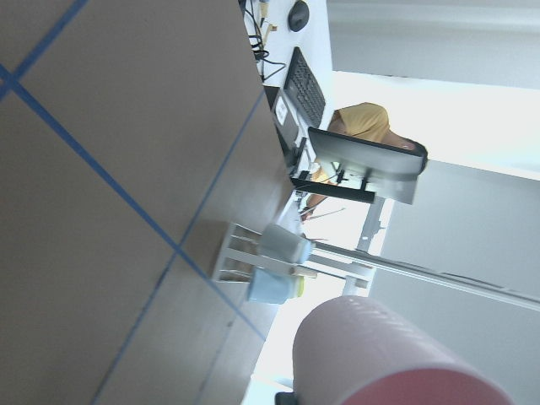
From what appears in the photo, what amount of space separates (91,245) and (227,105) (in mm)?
366

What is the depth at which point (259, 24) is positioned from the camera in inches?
38.55

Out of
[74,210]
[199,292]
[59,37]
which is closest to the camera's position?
[59,37]

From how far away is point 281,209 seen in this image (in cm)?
115.5

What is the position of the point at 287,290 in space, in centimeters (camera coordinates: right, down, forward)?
(3.5, 17.7, 81.0)

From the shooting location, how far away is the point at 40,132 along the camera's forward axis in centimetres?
40.1

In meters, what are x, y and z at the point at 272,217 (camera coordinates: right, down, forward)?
(0.007, 0.035, 1.101)

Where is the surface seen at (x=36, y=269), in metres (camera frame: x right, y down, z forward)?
(-0.257, 0.071, 0.430)

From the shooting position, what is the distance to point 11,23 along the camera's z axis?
352 millimetres

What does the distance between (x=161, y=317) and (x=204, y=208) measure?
0.682ft

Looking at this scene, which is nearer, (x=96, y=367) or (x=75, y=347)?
(x=75, y=347)

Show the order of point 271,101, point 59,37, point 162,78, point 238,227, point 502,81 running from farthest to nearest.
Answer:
point 502,81 → point 271,101 → point 238,227 → point 162,78 → point 59,37

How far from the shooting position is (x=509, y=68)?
2.099 m

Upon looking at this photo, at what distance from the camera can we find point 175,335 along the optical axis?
0.748 m

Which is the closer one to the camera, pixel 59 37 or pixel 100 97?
pixel 59 37

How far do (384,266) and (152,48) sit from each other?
111.2cm

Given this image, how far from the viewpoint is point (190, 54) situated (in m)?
0.601

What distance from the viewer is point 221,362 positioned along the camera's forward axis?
1.006 m

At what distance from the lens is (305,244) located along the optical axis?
84.1 centimetres

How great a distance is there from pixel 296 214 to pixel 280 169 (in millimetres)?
275

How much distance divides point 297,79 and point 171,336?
87.7 centimetres

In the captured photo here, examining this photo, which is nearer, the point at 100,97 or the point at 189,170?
the point at 100,97

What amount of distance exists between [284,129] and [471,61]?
63.59 inches
